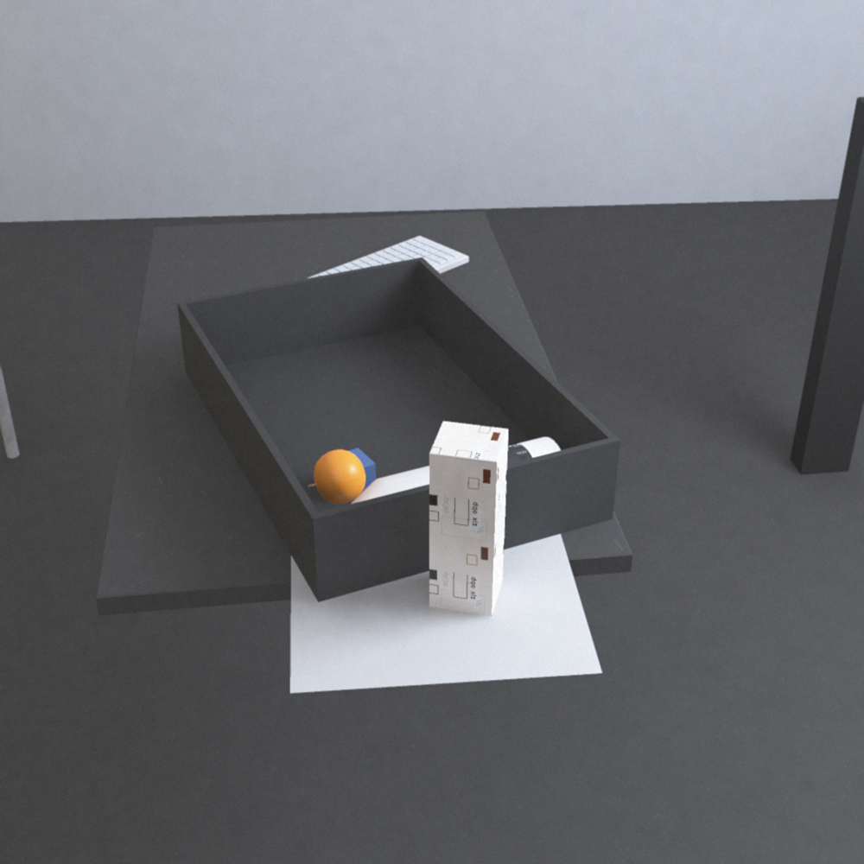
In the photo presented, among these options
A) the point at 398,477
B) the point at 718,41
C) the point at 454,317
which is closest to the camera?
the point at 398,477

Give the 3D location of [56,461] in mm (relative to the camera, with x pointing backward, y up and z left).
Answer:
(-2928, -71, 889)

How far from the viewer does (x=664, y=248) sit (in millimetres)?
3987

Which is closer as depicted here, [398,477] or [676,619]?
[398,477]

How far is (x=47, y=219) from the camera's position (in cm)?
417.5

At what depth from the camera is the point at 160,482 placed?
165.4cm

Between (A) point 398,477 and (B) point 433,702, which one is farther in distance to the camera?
(B) point 433,702

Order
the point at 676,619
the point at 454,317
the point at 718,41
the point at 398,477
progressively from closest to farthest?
the point at 398,477
the point at 454,317
the point at 676,619
the point at 718,41

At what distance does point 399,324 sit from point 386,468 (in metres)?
0.408

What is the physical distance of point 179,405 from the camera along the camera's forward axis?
1.824m

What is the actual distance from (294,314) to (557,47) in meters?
2.408

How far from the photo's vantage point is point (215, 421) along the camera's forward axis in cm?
177.3

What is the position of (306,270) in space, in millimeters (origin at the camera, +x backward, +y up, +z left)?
(-2228, 292, 226)

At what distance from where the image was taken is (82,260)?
12.805ft

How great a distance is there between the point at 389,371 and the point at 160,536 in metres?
0.502

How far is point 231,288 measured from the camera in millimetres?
2163

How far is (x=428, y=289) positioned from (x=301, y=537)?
638mm

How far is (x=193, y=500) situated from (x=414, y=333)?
1.786 ft

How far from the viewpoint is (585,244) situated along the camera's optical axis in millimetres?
4010

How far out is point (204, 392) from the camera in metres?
1.804

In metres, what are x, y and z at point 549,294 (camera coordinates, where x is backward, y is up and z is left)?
(-3.700, 0.412, -0.350)

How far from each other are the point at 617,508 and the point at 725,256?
147.0cm

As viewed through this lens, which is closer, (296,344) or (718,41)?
(296,344)
